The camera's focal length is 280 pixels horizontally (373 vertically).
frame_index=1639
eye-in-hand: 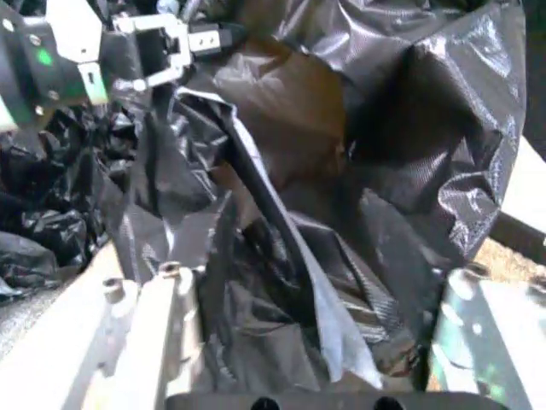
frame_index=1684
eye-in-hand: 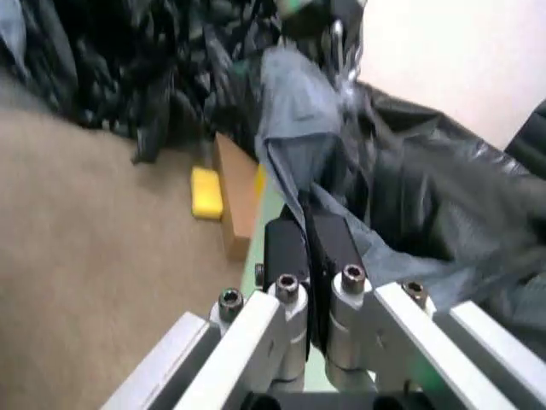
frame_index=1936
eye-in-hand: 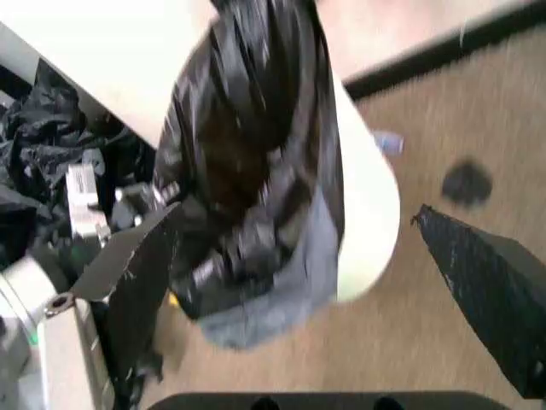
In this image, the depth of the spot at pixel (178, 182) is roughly 13.9 inches.
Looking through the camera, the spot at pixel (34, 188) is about 29.6 inches away.
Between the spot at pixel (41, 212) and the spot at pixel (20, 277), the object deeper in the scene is the spot at pixel (41, 212).
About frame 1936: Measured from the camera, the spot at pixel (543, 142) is 15.4 inches away.
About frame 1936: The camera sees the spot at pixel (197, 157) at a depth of 13.6 inches.
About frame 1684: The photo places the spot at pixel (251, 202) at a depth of 20.5 inches.
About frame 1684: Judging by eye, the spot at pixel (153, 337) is 12.6 inches from the camera.
